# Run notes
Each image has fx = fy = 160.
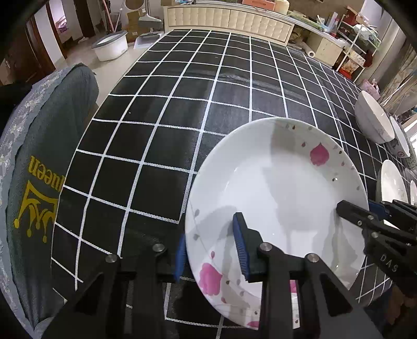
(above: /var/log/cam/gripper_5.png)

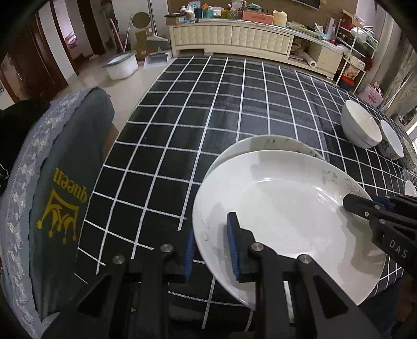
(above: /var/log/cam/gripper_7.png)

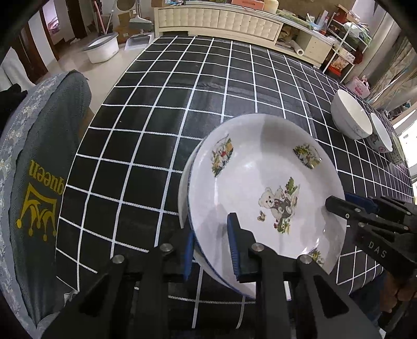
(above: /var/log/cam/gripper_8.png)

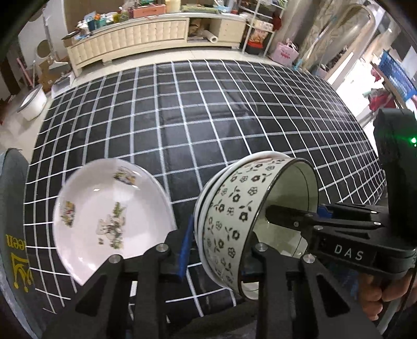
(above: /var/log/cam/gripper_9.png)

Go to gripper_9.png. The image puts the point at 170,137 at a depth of twenty-seven centimetres.
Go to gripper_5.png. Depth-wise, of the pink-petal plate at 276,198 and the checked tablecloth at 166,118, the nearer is the pink-petal plate.
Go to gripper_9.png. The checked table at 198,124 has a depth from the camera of twenty-eight centimetres.
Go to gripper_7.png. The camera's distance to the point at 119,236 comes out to seventeen centimetres.
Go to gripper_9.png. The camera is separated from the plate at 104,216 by seventeen centimetres.
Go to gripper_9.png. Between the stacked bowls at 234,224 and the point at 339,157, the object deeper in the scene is the point at 339,157.
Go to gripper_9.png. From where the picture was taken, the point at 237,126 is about thirty centimetres away.
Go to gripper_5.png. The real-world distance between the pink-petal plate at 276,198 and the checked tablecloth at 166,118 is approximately fourteen centimetres.
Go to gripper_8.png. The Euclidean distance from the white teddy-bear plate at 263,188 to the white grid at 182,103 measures sixteen centimetres.
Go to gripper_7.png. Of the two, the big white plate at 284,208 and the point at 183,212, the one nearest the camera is the big white plate at 284,208.
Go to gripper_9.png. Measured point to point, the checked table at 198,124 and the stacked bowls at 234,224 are twenty-four centimetres apart.
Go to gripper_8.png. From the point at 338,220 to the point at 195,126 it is twenty-one centimetres.
